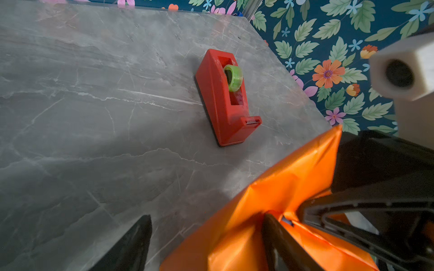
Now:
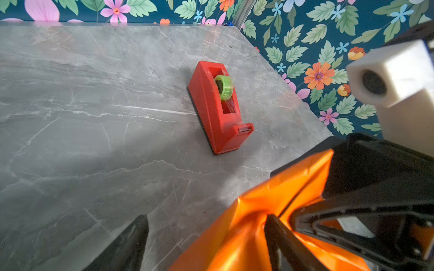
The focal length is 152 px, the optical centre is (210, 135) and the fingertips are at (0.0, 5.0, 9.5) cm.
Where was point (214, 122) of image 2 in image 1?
[221, 113]
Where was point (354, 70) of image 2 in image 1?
[379, 59]
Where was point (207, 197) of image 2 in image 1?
[210, 189]
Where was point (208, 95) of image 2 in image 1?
[216, 85]
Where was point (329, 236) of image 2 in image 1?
[337, 230]
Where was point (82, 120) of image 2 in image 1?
[87, 102]
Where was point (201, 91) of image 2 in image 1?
[209, 80]
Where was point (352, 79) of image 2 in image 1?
[374, 70]
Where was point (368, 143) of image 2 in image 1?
[382, 140]
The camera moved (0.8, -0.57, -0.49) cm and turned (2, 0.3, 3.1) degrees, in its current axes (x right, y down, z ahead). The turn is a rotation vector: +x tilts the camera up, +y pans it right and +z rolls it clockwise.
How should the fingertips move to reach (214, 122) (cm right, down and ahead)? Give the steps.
Same point in image 1: (221, 113)
Lens distortion: small
Corrected for the turn = (221, 113) rotated by (-2, -0.3, -3.1) degrees = (219, 118)
Shift in x = 219 - 214 = 5 px, too small to triangulate
Estimated depth ≈ 26.1 cm
Right of the camera = (x - centre x) × depth / focal length = (214 - 210) × 26.1 / 152 = 0.7 cm
Down from the camera = (y - centre y) × depth / focal length = (122 - 135) × 26.1 / 152 = -2.2 cm
From the fingertips = (right, down, depth) - fingertips = (0.7, -2.2, 26.1) - (0.0, 5.0, 9.5) = (0.7, -7.2, 16.6) cm
Would closing now pinch that exact spot? no
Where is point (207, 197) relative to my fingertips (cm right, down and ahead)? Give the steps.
Same point in image 1: (210, 189)
Lens distortion: small
Corrected for the turn = (210, 189) rotated by (-2, -0.3, -3.1) degrees = (212, 195)
Shift in x = 212 - 207 = 5 px, too small to triangulate
Estimated depth ≈ 23.1 cm
Right of the camera ≈ -0.4 cm
Down from the camera ≈ 8.8 cm
From the fingertips = (right, down, depth) - fingertips = (-0.4, 8.8, 23.1) - (0.0, 5.0, 9.5) = (-0.4, 3.8, 13.6) cm
Would closing now pinch that exact spot? no
